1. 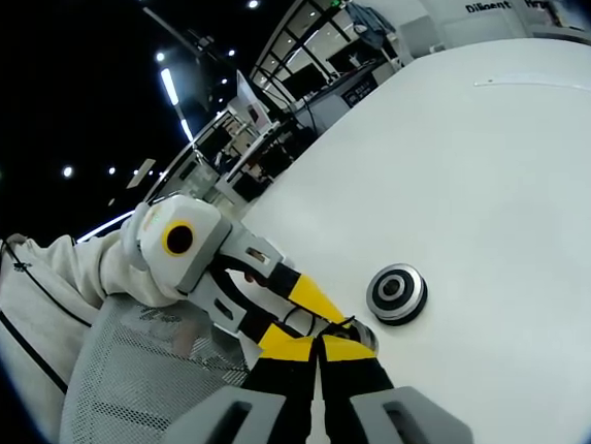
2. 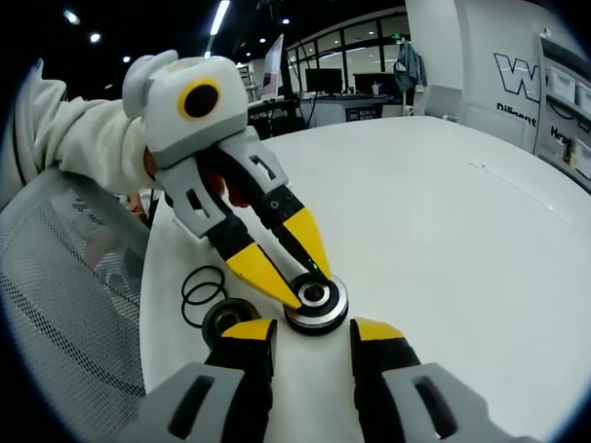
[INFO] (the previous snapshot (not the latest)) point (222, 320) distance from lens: 0.15 metres.
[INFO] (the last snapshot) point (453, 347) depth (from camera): 0.08 metres.
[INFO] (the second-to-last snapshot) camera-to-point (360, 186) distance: 0.29 metres.
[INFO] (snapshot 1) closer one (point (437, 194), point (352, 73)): Point (437, 194).
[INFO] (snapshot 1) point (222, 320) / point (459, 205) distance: 0.22 metres.
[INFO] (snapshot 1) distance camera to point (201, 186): 4.46 metres.
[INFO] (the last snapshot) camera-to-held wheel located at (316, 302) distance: 0.12 metres.
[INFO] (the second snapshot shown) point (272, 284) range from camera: 0.11 metres.
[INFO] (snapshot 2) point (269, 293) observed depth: 0.11 metres.
